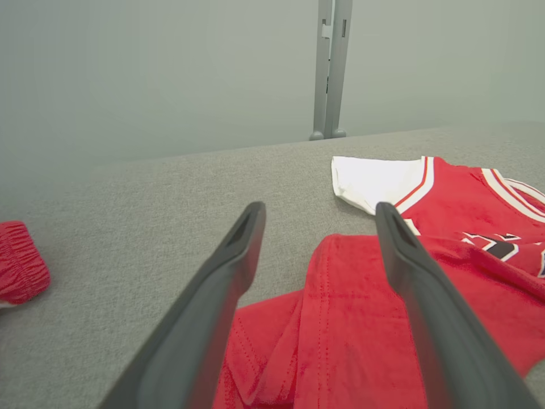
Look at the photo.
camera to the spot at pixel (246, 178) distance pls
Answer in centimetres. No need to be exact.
Its depth is about 34 centimetres.
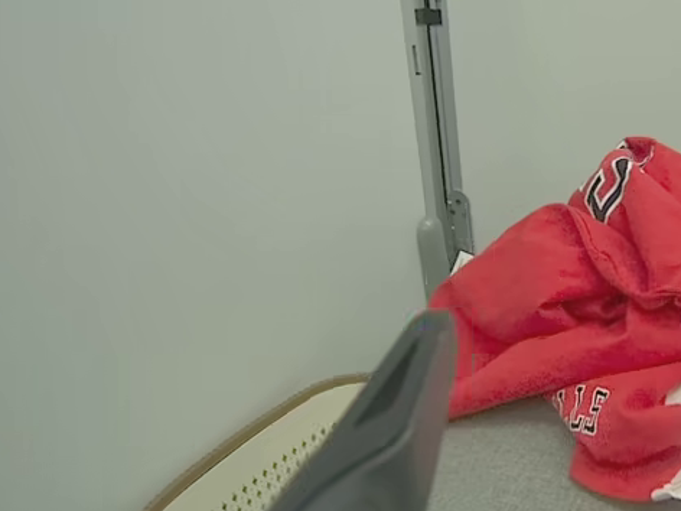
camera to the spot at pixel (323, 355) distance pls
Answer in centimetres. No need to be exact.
Its depth is about 81 centimetres.
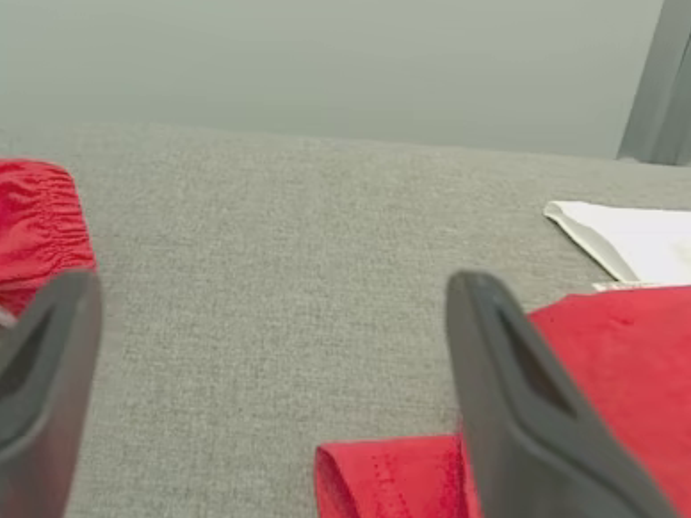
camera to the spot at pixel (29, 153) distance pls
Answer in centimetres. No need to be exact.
Its depth is about 43 centimetres.
